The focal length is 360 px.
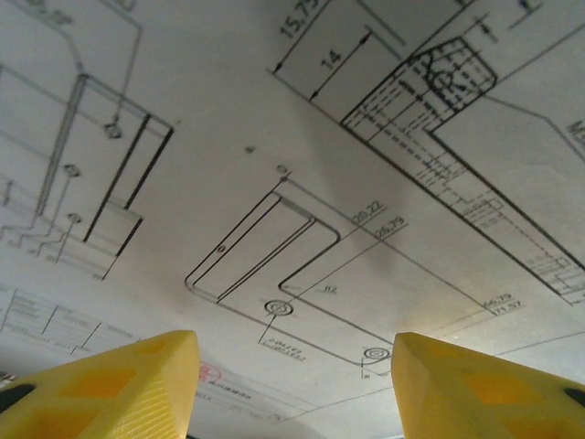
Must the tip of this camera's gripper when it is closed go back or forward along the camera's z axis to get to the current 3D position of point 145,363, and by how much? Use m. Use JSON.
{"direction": "back", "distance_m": 0.022}

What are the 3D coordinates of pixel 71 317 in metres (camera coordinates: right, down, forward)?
(-0.074, 0.033, 0.120)

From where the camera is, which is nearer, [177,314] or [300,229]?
[300,229]

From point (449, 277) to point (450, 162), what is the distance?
0.104 ft

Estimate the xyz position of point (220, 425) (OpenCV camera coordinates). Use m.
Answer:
(-0.037, 0.109, 0.189)

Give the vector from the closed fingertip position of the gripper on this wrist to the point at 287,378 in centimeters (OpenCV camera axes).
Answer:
(-0.3, 2.5, 3.9)

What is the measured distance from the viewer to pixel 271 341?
0.374 feet

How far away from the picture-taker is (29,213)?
8.4 centimetres

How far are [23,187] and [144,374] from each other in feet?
0.160

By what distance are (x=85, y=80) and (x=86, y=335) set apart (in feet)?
0.340

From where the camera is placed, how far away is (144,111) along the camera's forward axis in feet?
0.201

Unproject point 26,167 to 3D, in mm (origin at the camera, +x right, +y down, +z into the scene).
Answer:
(-55, -11, 74)

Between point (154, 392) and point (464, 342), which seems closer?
point (154, 392)

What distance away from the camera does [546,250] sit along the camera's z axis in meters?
0.071

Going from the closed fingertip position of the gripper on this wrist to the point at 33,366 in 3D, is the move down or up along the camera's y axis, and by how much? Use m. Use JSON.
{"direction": "down", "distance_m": 0.032}

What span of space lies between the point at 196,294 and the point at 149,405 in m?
0.037

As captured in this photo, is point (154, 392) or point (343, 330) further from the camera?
point (343, 330)

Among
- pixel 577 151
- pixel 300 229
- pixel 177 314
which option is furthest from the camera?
pixel 177 314

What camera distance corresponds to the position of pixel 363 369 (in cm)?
11.9

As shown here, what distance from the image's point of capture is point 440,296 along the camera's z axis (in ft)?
0.284

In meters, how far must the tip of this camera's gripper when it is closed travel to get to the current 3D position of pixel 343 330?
0.017

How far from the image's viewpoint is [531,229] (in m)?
0.068

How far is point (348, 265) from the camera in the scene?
0.083 metres

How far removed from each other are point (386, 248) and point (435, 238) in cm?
1.0

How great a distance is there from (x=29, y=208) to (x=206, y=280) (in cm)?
4.4

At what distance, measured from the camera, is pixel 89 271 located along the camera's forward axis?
0.323 ft

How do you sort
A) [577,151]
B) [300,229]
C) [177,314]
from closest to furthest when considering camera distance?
1. [577,151]
2. [300,229]
3. [177,314]
